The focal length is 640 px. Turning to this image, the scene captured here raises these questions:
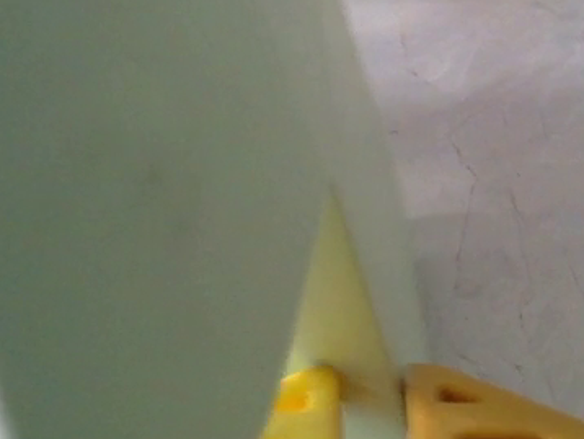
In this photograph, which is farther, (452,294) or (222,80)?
(452,294)

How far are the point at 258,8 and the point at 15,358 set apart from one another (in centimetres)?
5.0

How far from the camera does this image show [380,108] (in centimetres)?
32.6

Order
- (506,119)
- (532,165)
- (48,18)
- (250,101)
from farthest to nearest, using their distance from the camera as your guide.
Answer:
1. (506,119)
2. (532,165)
3. (250,101)
4. (48,18)

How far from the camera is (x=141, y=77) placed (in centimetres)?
5.8

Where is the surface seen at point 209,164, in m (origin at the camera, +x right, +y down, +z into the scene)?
(-0.008, -0.006, 0.065)

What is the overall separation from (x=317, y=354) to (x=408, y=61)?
0.939 feet

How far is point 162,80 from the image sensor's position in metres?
0.060

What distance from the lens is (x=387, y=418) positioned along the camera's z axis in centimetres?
9.2

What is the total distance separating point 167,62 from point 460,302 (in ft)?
0.618

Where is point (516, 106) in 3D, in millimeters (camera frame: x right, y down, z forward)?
(108, -54, 295)

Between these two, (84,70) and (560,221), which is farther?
(560,221)

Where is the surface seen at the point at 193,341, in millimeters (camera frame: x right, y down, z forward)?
(-9, 11, 61)

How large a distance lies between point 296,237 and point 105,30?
3.5 centimetres

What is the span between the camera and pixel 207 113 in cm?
6.6

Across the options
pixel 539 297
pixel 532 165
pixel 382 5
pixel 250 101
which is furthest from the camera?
pixel 382 5

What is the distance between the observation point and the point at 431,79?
33.1 centimetres

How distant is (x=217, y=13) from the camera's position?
0.228 feet

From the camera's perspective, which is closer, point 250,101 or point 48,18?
point 48,18

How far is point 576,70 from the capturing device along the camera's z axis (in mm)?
300

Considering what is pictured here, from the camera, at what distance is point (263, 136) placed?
75 millimetres

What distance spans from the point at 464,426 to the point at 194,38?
0.051 meters
